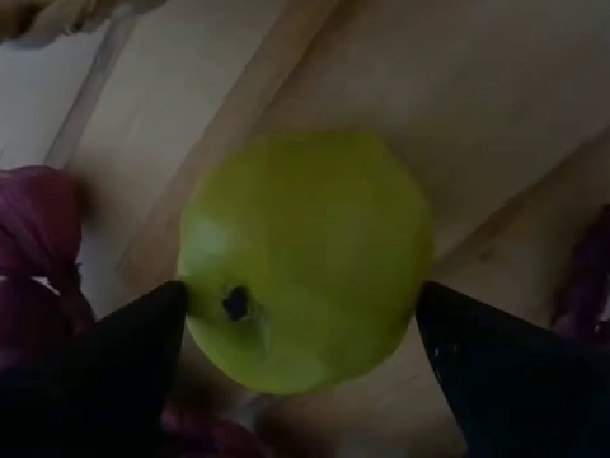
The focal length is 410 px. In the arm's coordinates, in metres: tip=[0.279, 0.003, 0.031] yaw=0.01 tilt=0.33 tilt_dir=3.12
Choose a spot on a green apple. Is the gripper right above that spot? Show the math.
Green apple: at (306, 258)
Going straight down, the gripper lands at: (306, 304)
Offset right in the picture ≈ 0.003 m
Offset up in the picture ≈ 0.019 m
Picture right, in the arm's axes = (cos(yaw), sin(yaw)) = (cos(0.01), sin(0.01)) = (1.000, 0.010)
Picture up, in the arm's axes = (-sin(yaw), cos(yaw)) = (-0.010, 1.000)
Move = offset right × picture right + offset up × picture up = 0.003 × (1.000, 0.010) + 0.019 × (-0.010, 1.000) = (0.003, 0.019) m
Goal = tip + move = (0.279, 0.003) + (0.003, 0.019) = (0.282, 0.022) m
Length of the move = √(0.003² + 0.019²) = 0.019 m
Lined up (within 0.02 m)? 0.019 < 0.02, so yes
